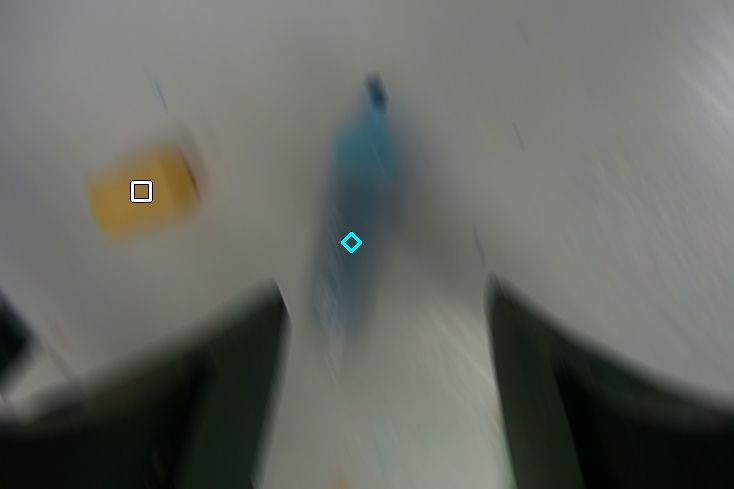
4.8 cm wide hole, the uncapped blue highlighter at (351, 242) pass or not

Yes.

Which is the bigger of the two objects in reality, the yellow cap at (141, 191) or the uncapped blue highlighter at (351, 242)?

The uncapped blue highlighter.

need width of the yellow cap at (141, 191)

2.4 cm.

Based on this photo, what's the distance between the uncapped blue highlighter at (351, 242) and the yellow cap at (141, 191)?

8.2 cm.

